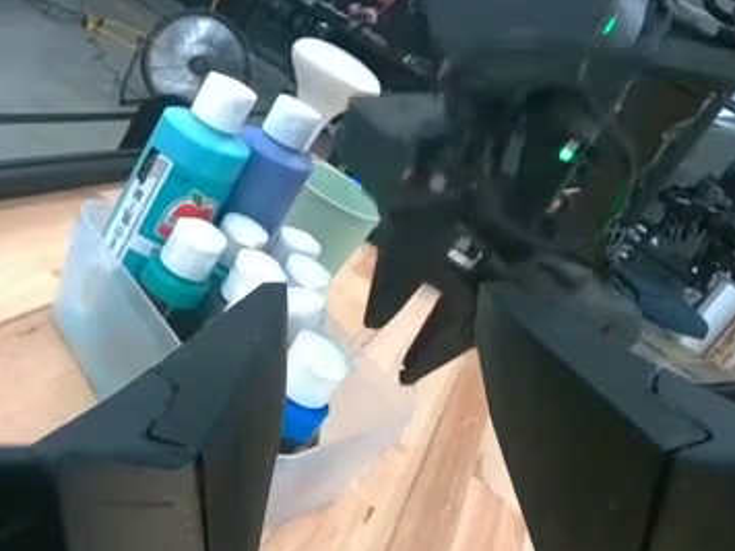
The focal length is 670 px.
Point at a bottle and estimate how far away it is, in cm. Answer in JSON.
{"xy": [197, 153], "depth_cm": 33.2}
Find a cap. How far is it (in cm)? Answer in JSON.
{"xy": [226, 98], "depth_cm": 33.6}
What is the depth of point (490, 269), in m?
0.275
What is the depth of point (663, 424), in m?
0.062
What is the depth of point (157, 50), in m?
3.333
